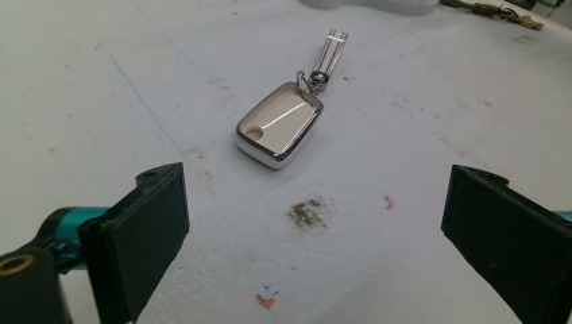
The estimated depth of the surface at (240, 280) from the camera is 141 mm.
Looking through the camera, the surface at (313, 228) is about 166 mm away.
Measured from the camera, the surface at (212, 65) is 257 mm away.
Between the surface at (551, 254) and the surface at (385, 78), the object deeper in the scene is the surface at (385, 78).
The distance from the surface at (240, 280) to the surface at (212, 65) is 188 mm.
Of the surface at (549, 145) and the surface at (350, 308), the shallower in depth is the surface at (350, 308).
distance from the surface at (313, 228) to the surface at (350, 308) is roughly 44 mm
